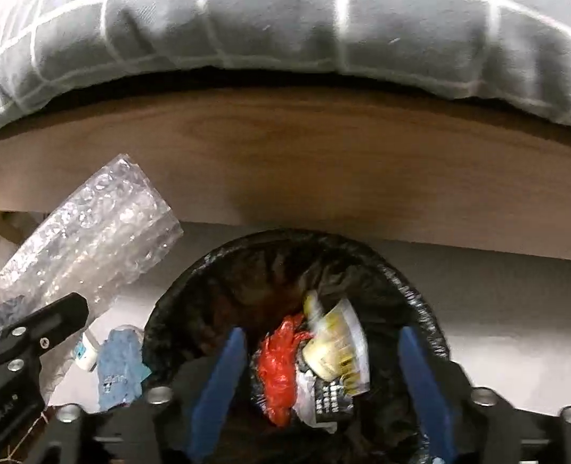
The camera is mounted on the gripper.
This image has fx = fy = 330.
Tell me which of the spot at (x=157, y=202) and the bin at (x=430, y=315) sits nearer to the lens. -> The spot at (x=157, y=202).
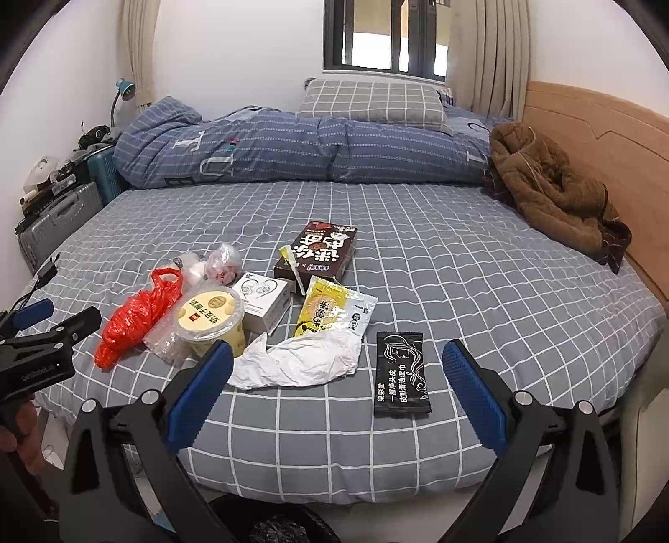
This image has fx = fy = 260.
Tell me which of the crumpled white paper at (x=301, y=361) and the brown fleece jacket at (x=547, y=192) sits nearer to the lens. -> The crumpled white paper.
